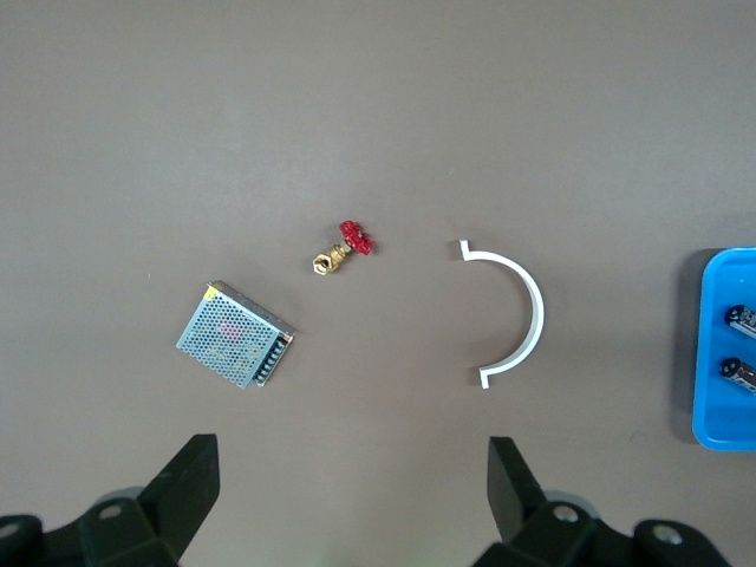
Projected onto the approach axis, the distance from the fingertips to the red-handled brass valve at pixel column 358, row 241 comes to 41.5 cm.
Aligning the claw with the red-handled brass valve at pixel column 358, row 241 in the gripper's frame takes 1.9 cm to the left and 8.5 cm up.
